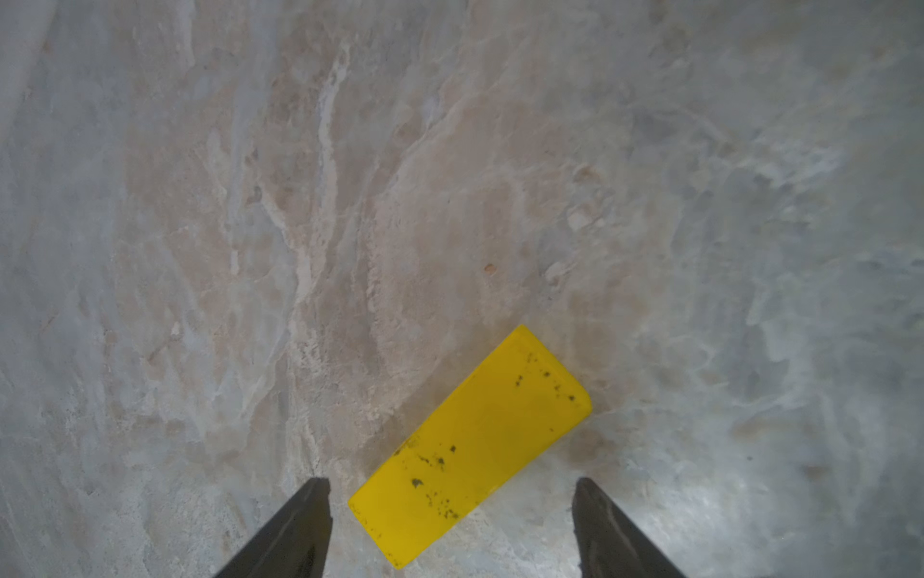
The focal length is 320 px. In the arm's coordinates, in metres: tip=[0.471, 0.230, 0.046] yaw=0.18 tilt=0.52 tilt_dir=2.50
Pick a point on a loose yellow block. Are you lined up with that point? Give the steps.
Loose yellow block: pixel (469, 444)
Going straight down, the gripper lands at: (462, 470)
Error right in the picture ~ 0.002 m
Error up in the picture ~ 0.009 m
Picture right, in the arm's axes = (cos(yaw), sin(yaw)) = (cos(0.18), sin(0.18)) = (0.984, 0.179)
Picture up, in the arm's axes = (-sin(yaw), cos(yaw)) = (-0.179, 0.984)
Move = error right * picture right + error up * picture up = 0.002 * (0.984, 0.179) + 0.009 * (-0.179, 0.984) = (0.000, 0.009) m
Goal = tip + move = (0.471, 0.230) + (0.000, 0.009) = (0.471, 0.239) m
Length of the move = sqrt(0.000**2 + 0.009**2) = 0.009 m
Lined up (within 0.02 m)? 0.009 < 0.02, so yes
